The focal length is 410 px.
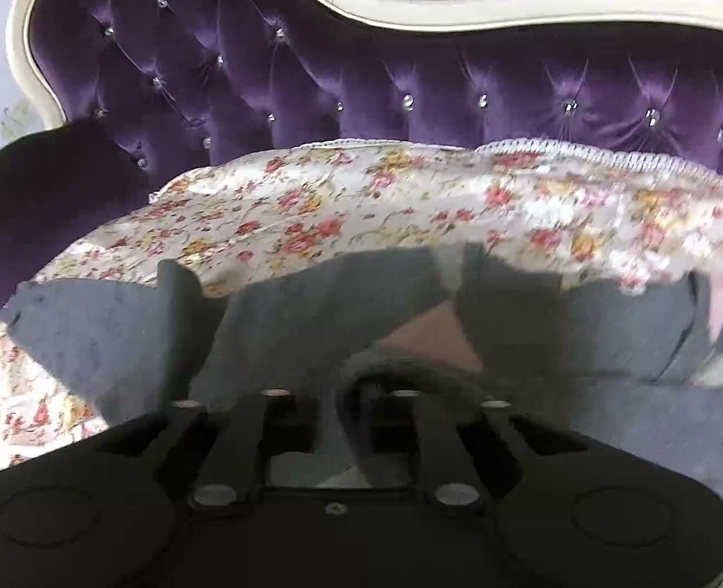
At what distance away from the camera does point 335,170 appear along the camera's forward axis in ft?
1.325

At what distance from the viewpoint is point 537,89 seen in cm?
37.1

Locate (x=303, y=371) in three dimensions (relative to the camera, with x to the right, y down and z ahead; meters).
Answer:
(-0.032, 0.044, 0.228)

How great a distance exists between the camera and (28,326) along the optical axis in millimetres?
329

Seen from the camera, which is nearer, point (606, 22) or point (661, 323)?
point (661, 323)

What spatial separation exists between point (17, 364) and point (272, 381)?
0.987 feet

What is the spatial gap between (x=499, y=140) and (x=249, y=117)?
1.102ft

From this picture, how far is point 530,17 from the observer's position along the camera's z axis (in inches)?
13.50

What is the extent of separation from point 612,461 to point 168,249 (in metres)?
0.416

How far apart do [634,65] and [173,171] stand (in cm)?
62.4

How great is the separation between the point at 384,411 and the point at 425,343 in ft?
0.444

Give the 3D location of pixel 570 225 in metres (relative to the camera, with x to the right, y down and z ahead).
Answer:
(0.165, -0.052, 0.291)

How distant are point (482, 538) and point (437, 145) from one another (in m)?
0.436

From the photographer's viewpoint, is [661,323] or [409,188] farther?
[409,188]

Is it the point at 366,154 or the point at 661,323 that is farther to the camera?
the point at 366,154

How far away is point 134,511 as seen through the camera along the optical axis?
0.048m

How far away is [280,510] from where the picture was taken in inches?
2.16

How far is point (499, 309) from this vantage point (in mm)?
238

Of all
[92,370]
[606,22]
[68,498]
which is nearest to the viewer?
[68,498]

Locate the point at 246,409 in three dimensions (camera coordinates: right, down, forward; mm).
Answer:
(-25, 26, 87)

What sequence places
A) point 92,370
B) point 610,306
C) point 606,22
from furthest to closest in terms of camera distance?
point 606,22, point 92,370, point 610,306

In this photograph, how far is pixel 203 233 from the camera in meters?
0.396

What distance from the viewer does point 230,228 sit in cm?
39.1
